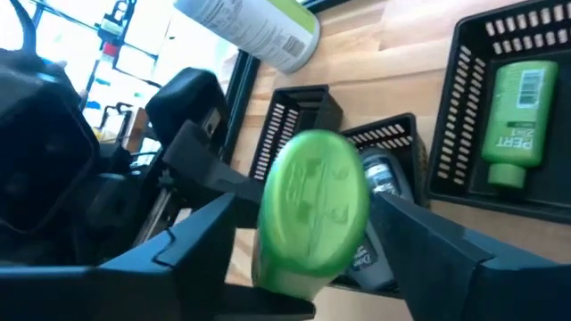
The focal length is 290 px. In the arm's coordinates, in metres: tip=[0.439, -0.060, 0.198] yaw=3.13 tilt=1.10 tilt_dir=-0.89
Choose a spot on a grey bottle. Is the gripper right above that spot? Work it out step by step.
Grey bottle: pixel (379, 174)
Spot straight below the gripper: (501, 247)
Gap right in the picture ≈ -0.060 m
Gap up in the picture ≈ 0.064 m
Picture right, in the arm's axes = (cos(yaw), sin(yaw)) = (cos(3.13), sin(3.13)) = (-1.000, 0.012)
Picture up, in the arm's axes = (-sin(yaw), cos(yaw)) = (-0.012, -1.000)
Move = gap right × picture right + gap up × picture up = -0.060 × (-1.000, 0.012) + 0.064 × (-0.012, -1.000) = (0.059, -0.065) m
Goal = tip + move = (0.439, -0.060) + (0.059, -0.065) = (0.498, -0.125) m
Length of the move = √(0.059² + (-0.065)²) = 0.088 m
Lined up (within 0.02 m)? 0.088 ≥ 0.02, so no
